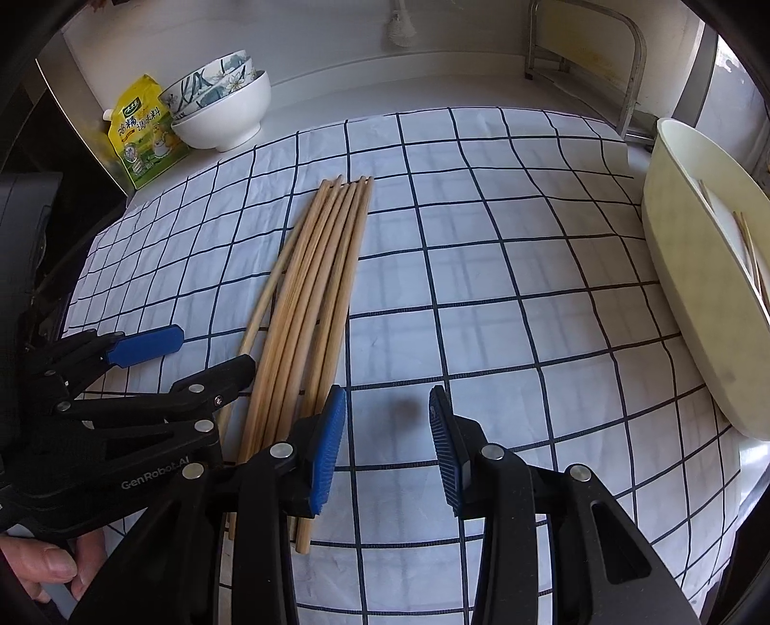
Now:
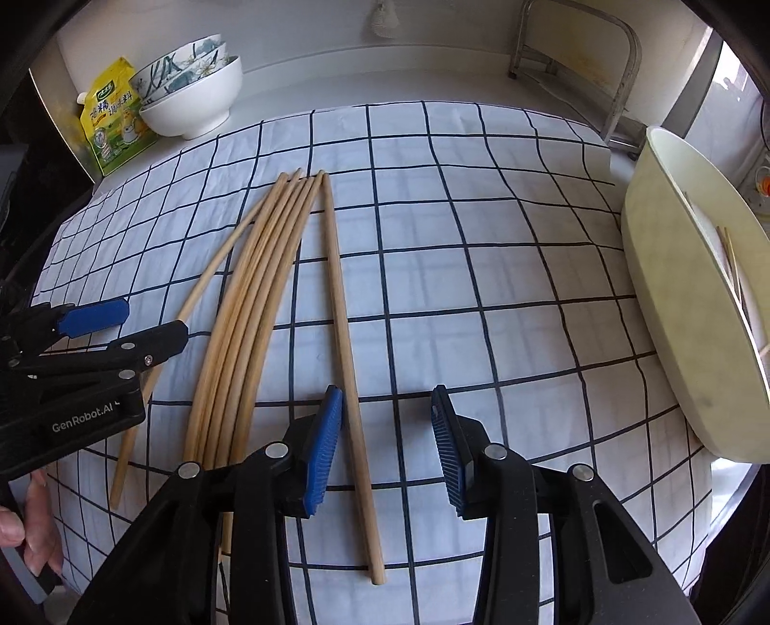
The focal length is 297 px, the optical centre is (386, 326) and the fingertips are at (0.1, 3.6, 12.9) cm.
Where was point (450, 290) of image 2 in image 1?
[489, 281]
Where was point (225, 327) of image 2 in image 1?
[282, 321]
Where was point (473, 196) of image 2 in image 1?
[504, 195]
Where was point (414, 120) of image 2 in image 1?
[442, 126]
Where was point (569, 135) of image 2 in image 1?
[587, 133]
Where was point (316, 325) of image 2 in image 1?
[370, 316]
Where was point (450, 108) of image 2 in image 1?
[475, 113]
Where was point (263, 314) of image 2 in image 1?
[320, 307]
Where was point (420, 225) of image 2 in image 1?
[458, 223]
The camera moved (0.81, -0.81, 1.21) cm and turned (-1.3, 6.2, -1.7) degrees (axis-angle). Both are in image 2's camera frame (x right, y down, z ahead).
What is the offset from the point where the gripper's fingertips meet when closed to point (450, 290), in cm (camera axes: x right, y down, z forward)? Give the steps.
Same point in image 1: (489, 281)
Lens distortion: too large to triangulate
Depth by eye: about 13.9 cm
Right of the camera = (x - centre x) * depth / focal length = (450 - 386) * 13.9 / 297 = 3.0 cm
Down from the camera = (y - centre y) * depth / focal length = (290 - 326) * 13.9 / 297 = -1.7 cm
From the fingertips = (right, down, depth) - fingertips = (3.0, -1.7, 13.9) - (0.1, 3.6, 12.9) = (2.9, -5.3, 1.0) cm
Would the fingertips close on that exact spot? no
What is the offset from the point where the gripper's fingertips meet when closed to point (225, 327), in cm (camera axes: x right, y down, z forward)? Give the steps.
Same point in image 1: (282, 321)
Lens distortion: too large to triangulate
Depth by eye: about 13.0 cm
Right of the camera: about -7.9 cm
Down from the camera: about 0.0 cm
From the fingertips = (right, down, depth) - fingertips = (-7.9, 0.0, 13.0) - (0.1, 3.6, 12.9) = (-8.0, -3.6, 0.1) cm
Would the fingertips close on that exact spot? no
